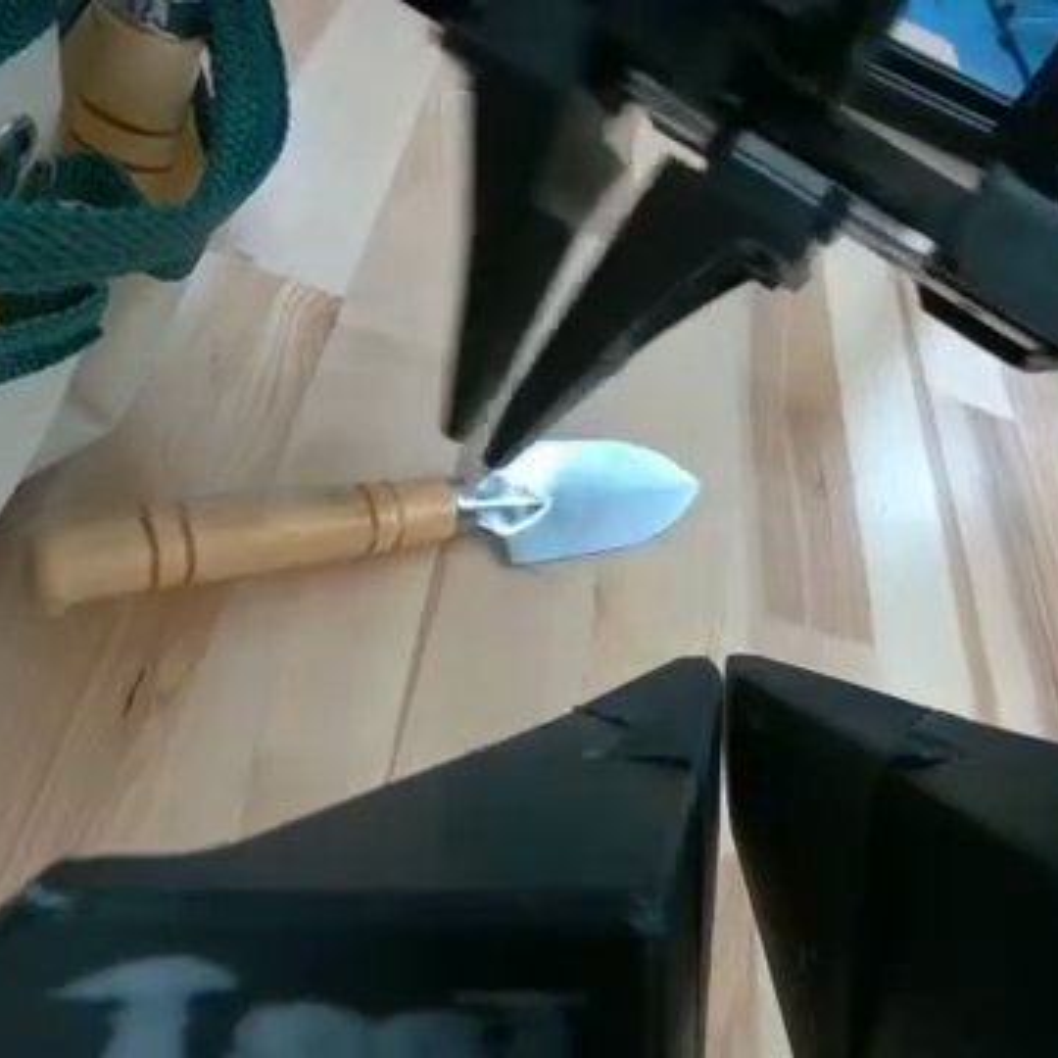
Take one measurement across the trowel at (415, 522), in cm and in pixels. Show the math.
Physical size: about 17.6 cm
Edge pixels: (37, 584), (693, 478)
Size in pixels = sqrt((693 - 37)^2 + (584 - 478)^2) = 665 px
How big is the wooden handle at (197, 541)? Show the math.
Physical size: about 9.3 cm
Edge pixels: (33, 570), (453, 498)
Size in pixels = sqrt((453 - 33)^2 + (570 - 498)^2) = 426 px
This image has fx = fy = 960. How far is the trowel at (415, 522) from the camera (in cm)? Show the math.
Distance from the camera = focal length * physical size / size in pixels = 960 * 17.6 / 665 = 25.4 cm
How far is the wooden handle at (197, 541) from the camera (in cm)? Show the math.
Distance from the camera = focal length * physical size / size in pixels = 960 * 9.3 / 426 = 21.0 cm
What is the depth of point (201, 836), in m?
0.183
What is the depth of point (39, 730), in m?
0.183
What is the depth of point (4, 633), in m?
0.191
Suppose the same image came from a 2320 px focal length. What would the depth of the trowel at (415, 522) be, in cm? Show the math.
Distance from the camera = focal length * physical size / size in pixels = 2320 * 17.6 / 665 = 61.4 cm
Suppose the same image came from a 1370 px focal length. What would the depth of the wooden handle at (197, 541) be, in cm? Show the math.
Distance from the camera = focal length * physical size / size in pixels = 1370 * 9.3 / 426 = 29.9 cm
